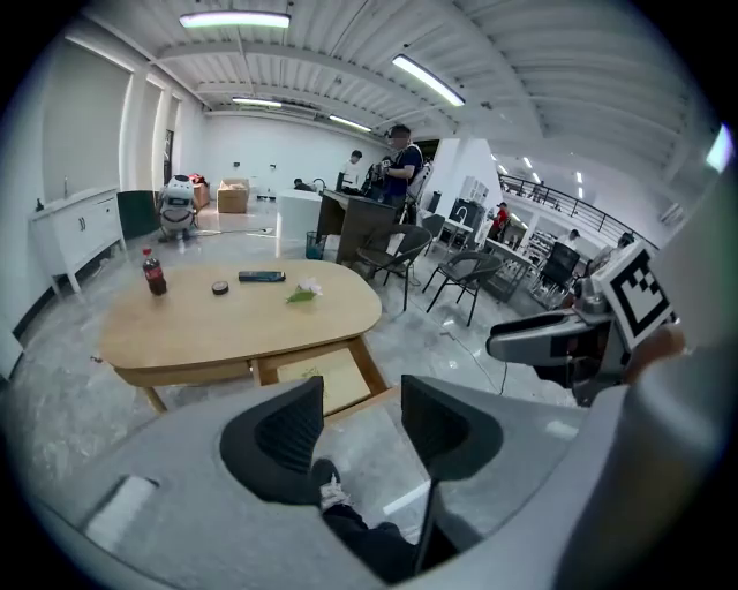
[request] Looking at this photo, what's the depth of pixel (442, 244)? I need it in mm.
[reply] 3618 millimeters
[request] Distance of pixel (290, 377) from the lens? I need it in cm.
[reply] 41.1 centimeters
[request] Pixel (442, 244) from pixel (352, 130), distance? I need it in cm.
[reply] 405.7 centimeters
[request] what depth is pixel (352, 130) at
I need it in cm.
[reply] 384.5 centimeters
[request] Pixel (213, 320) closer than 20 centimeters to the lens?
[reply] no
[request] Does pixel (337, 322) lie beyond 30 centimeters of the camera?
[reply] yes
